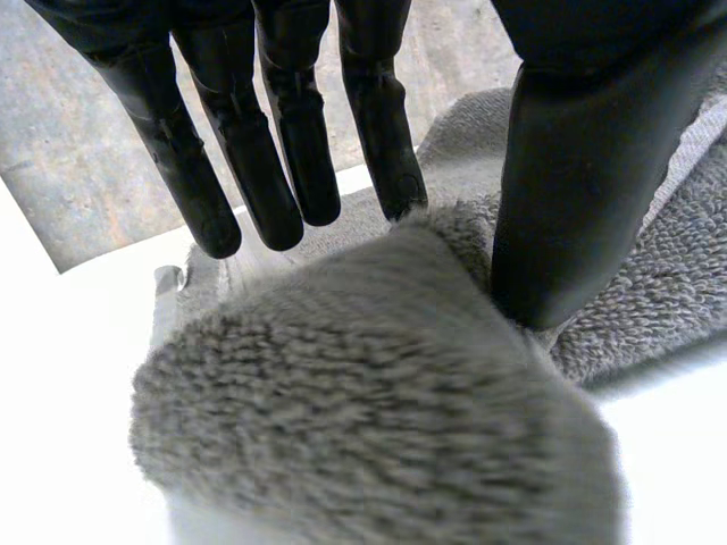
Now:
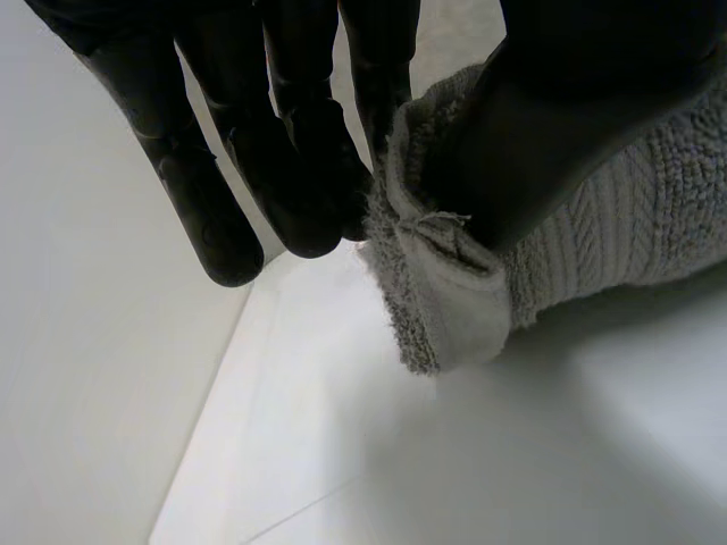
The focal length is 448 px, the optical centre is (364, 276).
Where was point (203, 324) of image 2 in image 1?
out of view
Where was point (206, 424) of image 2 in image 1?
out of view
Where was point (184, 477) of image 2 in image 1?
out of view
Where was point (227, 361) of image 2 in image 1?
out of view
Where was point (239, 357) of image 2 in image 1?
out of view
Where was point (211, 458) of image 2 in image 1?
out of view
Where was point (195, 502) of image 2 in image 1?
out of view
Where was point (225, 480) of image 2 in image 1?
out of view
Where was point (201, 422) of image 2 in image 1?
out of view
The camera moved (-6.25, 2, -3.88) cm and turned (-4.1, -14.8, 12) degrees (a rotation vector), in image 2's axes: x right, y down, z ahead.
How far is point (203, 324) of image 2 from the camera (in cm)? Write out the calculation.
Same point in image 1: out of view, so can't triangulate
Estimated depth ≈ 46.7 cm
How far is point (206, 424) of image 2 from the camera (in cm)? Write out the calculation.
Same point in image 1: out of view, so can't triangulate
Estimated depth ≈ 34.3 cm
